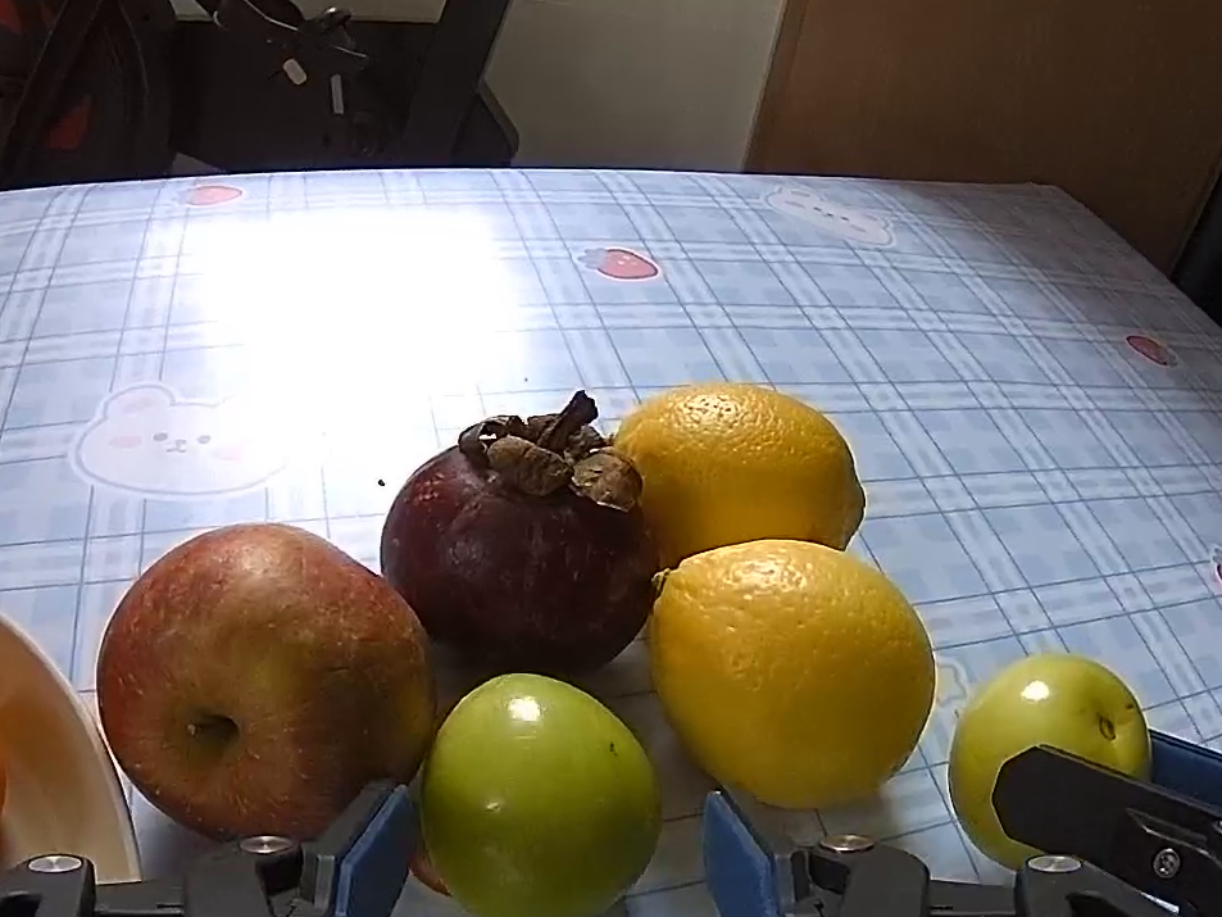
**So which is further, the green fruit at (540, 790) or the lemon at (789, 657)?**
I'd go with the lemon.

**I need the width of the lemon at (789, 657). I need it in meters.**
0.058 meters or so.

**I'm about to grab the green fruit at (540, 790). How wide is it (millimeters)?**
42 millimeters or so.

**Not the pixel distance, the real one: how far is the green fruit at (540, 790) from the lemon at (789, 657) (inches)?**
Just about 2.4 inches.

